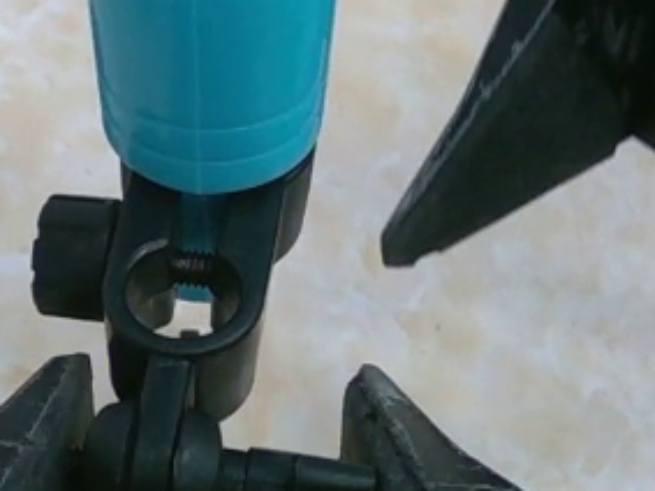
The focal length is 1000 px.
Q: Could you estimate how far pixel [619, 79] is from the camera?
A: 256 millimeters
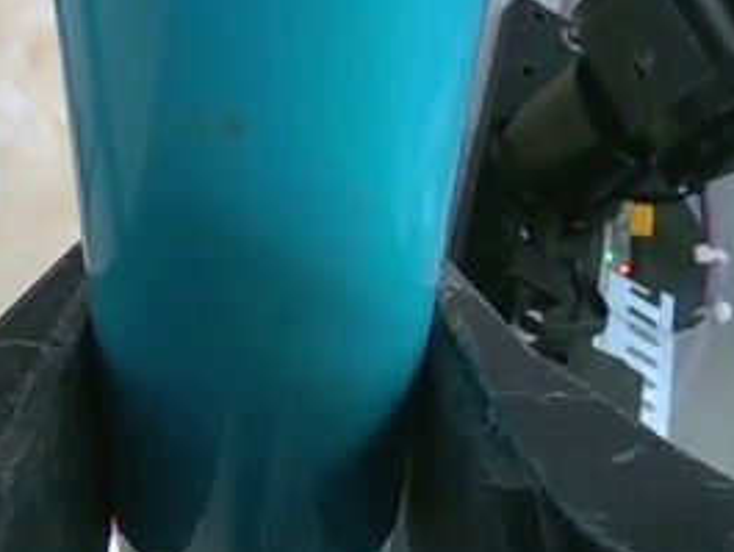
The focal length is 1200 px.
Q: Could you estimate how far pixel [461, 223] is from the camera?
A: 526 millimeters
